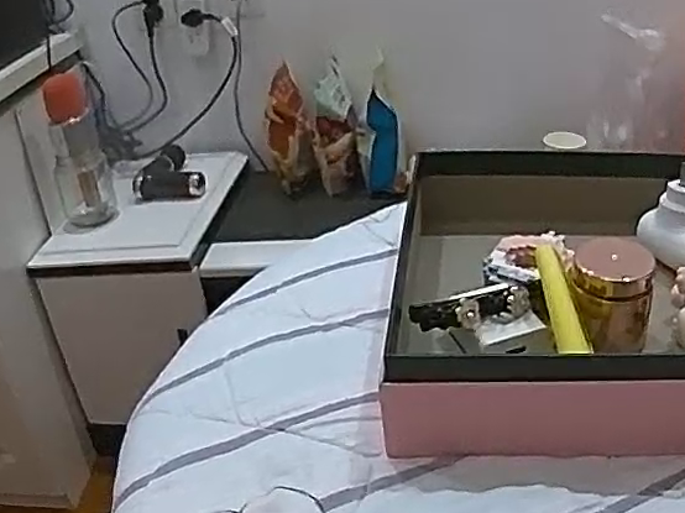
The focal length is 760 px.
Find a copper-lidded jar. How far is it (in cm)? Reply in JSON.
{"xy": [611, 273], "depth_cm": 38.9}
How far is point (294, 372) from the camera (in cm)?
42.0
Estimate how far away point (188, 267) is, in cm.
113.6
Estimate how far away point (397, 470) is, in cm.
35.9
